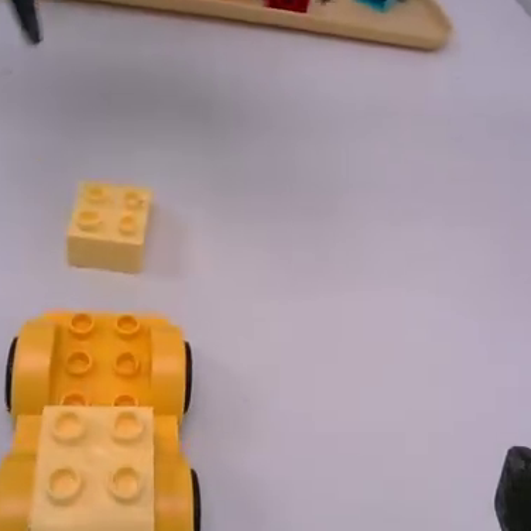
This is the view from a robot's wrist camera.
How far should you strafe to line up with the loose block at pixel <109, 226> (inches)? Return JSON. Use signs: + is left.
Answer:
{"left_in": 2.0}
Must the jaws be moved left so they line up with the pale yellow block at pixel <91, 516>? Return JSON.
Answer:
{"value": true}
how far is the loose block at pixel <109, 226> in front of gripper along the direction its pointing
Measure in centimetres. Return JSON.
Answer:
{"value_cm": 15.2}
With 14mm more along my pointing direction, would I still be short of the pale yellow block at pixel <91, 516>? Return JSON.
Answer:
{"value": true}
